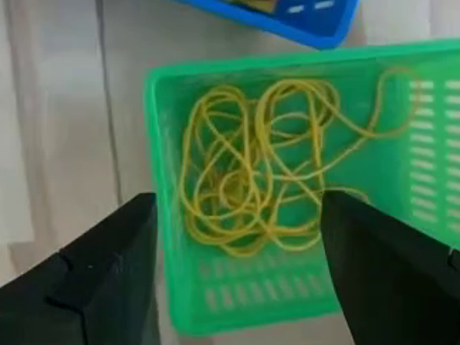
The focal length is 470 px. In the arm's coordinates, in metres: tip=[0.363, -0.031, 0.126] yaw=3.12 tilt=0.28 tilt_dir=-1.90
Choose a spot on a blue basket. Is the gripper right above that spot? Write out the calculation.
Blue basket: at (311, 19)
Where the gripper would land: (206, 153)
Offset right in the picture ≈ 0.043 m
Offset up in the picture ≈ 0.062 m
Picture right, in the arm's axes = (cos(yaw), sin(yaw)) = (cos(3.12), sin(3.12)) = (-1.000, 0.022)
Picture up, in the arm's axes = (-sin(yaw), cos(yaw)) = (-0.022, -1.000)
Move = offset right × picture right + offset up × picture up = 0.043 × (-1.000, 0.022) + 0.062 × (-0.022, -1.000) = (-0.044, -0.061) m
New position = tip + move = (0.363, -0.031) + (-0.044, -0.061) = (0.319, -0.092) m
Distance to move = √((-0.044)² + (-0.061)²) = 0.075 m
Lined up (within 0.02 m)? 0.075 ≥ 0.02, so no
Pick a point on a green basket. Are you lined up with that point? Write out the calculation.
Green basket: at (428, 172)
Where the gripper would land: (206, 153)
Offset right in the picture ≈ 0.116 m
Offset up in the picture ≈ -0.010 m
Picture right, in the arm's axes = (cos(yaw), sin(yaw)) = (cos(3.12), sin(3.12)) = (-1.000, 0.022)
Picture up, in the arm's axes = (-sin(yaw), cos(yaw)) = (-0.022, -1.000)
Move = offset right × picture right + offset up × picture up = 0.116 × (-1.000, 0.022) + (-0.010) × (-0.022, -1.000) = (-0.116, 0.013) m
New position = tip + move = (0.363, -0.031) + (-0.116, 0.013) = (0.247, -0.018) m
Distance to move = √((-0.116)² + 0.013²) = 0.117 m
Lined up (within 0.02 m)? 0.117 ≥ 0.02, so no
